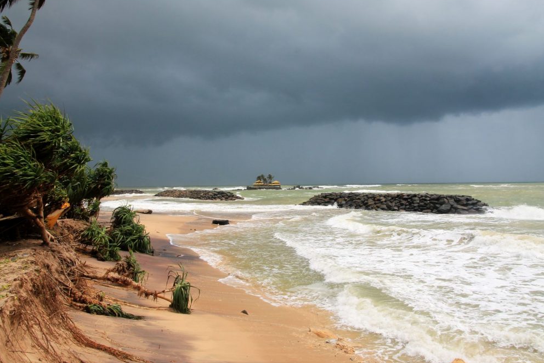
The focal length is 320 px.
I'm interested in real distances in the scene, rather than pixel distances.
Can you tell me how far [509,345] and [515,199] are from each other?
107 feet

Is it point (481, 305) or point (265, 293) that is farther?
point (265, 293)

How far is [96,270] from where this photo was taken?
6029 mm

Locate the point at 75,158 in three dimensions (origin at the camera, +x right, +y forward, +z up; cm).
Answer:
(-372, 615, 44)

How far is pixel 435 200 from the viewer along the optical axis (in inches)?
1039

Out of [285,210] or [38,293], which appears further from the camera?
[285,210]

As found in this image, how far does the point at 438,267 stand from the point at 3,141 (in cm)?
931

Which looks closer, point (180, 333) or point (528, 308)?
point (180, 333)

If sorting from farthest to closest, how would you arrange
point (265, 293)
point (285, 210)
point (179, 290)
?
1. point (285, 210)
2. point (265, 293)
3. point (179, 290)

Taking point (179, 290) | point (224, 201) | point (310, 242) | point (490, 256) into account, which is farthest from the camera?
point (224, 201)

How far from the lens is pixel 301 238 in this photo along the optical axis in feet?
43.6

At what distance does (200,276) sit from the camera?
8010 millimetres

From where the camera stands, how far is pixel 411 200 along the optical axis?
27574mm

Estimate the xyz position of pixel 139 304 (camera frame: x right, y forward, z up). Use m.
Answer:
(-2.05, 5.03, -1.90)

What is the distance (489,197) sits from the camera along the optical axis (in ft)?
113

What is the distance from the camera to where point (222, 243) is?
1294cm

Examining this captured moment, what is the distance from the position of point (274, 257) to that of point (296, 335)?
17.0 ft

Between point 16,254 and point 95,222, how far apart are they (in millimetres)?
3723

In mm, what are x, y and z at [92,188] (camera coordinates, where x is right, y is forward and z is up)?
(-4948, 8970, -190)

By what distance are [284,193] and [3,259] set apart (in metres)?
56.7

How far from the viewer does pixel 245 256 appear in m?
10.4

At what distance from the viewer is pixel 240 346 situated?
4.15 m

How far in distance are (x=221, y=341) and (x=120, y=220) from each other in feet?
21.7
